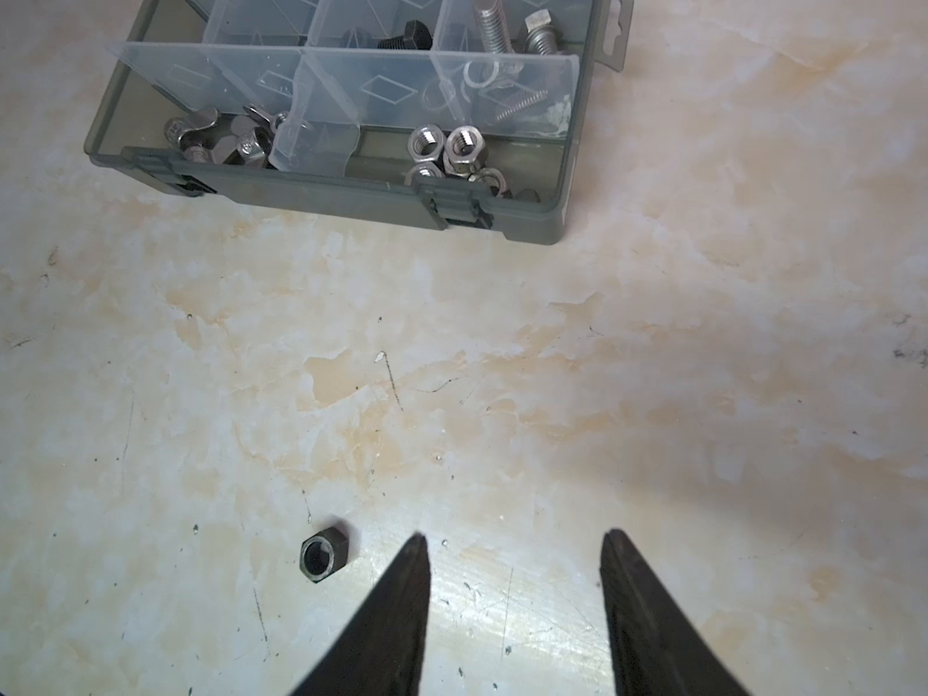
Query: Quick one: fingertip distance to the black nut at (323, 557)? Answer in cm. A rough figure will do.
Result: 17 centimeters
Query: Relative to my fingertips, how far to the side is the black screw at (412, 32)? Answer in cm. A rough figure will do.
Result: left: 6 centimeters
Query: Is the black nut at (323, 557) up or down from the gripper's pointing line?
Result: down
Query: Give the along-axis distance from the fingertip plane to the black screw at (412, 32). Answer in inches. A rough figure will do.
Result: 9 inches
